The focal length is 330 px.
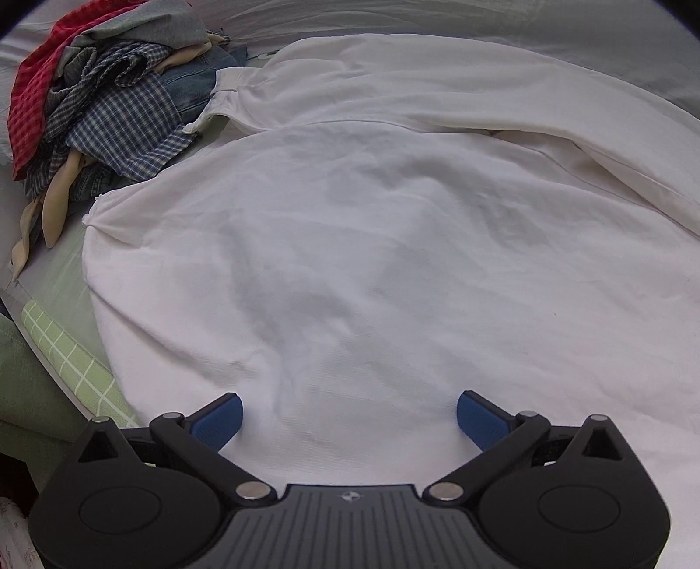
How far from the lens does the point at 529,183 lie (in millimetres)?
175

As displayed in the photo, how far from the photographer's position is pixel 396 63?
0.933 feet

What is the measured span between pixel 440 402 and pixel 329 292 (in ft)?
0.247

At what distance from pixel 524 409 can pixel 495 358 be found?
2.9 centimetres

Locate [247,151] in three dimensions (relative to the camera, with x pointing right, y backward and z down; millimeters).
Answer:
(-81, -227, -133)

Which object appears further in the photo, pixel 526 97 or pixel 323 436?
pixel 526 97

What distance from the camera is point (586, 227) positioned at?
0.170m

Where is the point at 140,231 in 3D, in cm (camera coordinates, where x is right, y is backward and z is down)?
(-16.6, -21.5, -6.9)

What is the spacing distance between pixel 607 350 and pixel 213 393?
0.713 ft

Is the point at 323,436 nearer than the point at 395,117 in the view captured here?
Yes

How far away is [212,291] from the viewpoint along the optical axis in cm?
18.1

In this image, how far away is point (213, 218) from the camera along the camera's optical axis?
208mm

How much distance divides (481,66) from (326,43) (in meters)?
0.193

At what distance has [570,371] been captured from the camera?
5.54 inches

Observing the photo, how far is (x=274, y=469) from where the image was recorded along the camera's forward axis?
13.8 cm

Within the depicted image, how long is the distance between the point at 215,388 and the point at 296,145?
18.0 cm

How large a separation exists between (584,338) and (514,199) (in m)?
0.093

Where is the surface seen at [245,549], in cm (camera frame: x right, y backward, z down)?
(-1.7, -4.3, 3.9)

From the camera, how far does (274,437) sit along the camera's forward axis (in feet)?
0.468

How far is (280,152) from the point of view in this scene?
0.726ft

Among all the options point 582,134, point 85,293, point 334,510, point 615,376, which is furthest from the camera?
point 85,293

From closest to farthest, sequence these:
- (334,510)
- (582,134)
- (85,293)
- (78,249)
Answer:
(334,510)
(582,134)
(85,293)
(78,249)
